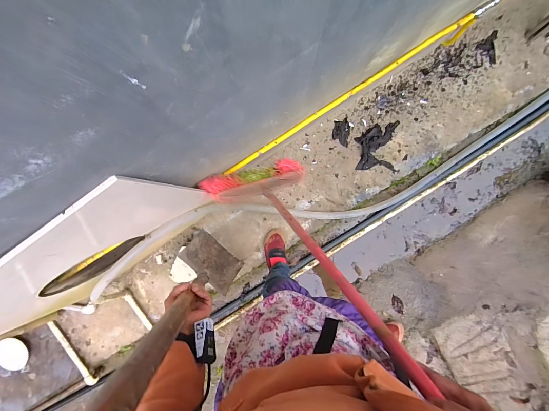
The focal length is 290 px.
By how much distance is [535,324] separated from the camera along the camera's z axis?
1105 mm

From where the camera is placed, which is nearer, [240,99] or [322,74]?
[240,99]

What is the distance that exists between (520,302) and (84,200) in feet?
4.979

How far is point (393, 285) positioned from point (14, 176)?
140.5 centimetres

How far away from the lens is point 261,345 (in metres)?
0.554

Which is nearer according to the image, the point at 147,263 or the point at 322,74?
the point at 322,74

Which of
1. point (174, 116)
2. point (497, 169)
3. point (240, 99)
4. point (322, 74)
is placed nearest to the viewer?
point (174, 116)

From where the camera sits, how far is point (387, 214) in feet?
4.525

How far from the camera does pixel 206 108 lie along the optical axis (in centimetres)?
44.0

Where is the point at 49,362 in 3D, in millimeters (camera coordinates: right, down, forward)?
(-1133, 790, 1444)

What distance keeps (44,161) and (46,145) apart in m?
0.038

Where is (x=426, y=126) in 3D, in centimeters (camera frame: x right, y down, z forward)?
(67.9, -35.4, 128.0)

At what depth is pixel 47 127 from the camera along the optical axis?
27.0cm

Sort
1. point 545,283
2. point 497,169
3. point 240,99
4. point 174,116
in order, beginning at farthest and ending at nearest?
point 497,169 → point 545,283 → point 240,99 → point 174,116

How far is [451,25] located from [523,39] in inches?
22.44

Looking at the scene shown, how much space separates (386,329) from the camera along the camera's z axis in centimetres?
43.9

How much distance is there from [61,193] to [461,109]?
1478mm

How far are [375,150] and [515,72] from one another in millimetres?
696

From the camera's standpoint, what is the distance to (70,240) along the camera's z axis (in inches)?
53.52

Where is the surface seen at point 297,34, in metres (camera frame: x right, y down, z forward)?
(0.032, -0.235, 0.393)

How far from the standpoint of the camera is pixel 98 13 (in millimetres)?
195

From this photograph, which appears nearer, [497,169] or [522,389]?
[522,389]

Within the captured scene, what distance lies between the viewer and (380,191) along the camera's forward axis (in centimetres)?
132.9
